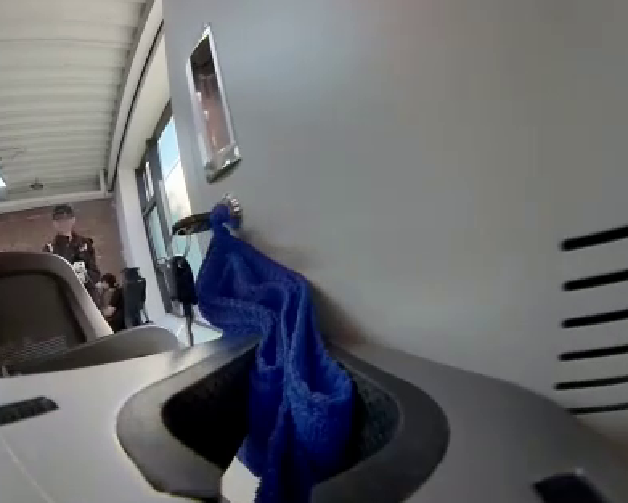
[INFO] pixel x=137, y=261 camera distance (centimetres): 308
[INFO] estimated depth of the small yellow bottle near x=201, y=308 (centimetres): not in view
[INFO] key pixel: x=185, y=273
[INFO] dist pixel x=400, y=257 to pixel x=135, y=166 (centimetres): 426
